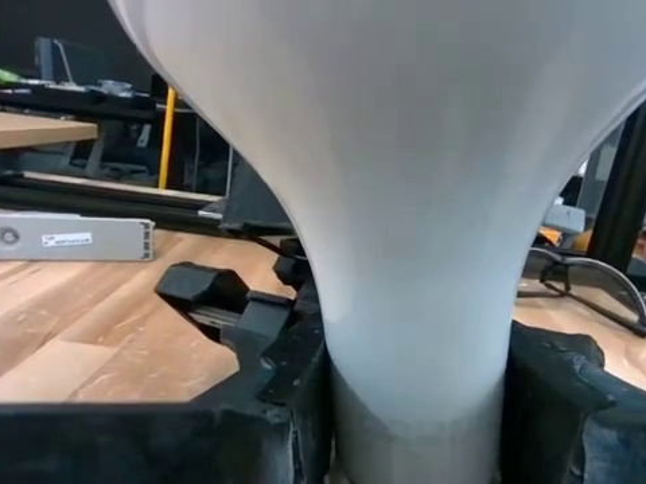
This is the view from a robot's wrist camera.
### Compute the depth of the spot at pixel (471, 293) in camera coordinates.
6.3 cm

### Compute the depth of the spot at pixel (512, 254) in camera coordinates.
6.3 cm

### Compute the depth of the spot at pixel (238, 54) in camera coordinates.
5.0 cm

### Compute the depth of the spot at pixel (517, 377) in camera coordinates.
7.1 cm

